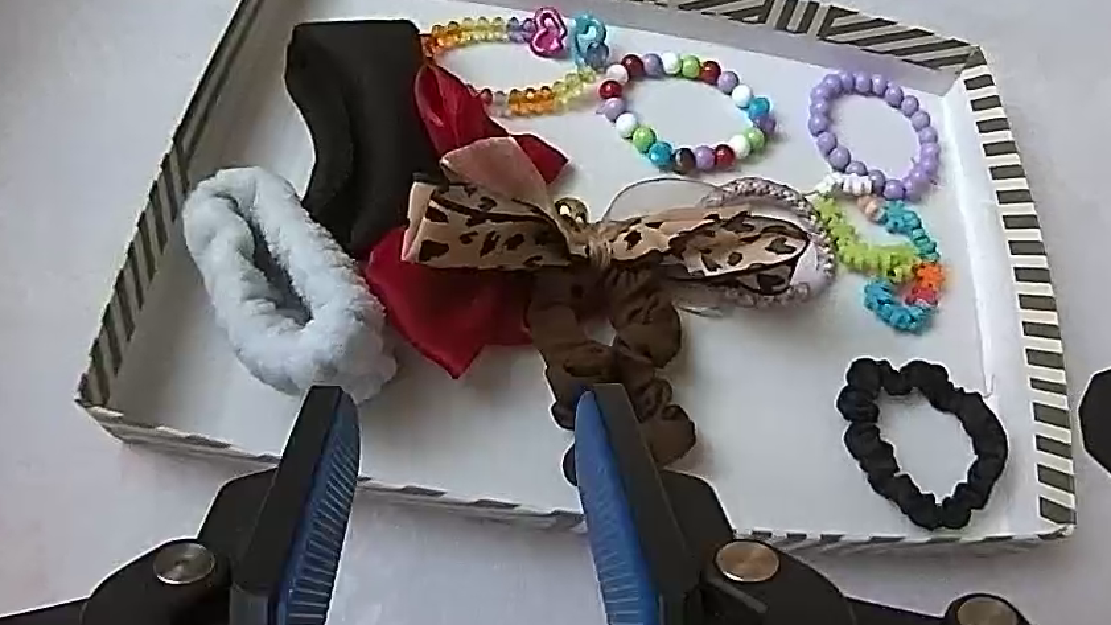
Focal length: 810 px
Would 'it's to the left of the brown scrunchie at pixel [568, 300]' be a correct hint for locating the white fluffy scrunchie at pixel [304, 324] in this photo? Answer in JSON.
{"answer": "yes"}
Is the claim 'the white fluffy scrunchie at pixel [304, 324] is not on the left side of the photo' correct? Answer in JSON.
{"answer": "no"}
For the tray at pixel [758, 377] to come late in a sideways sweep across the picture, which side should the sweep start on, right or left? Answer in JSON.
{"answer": "left"}
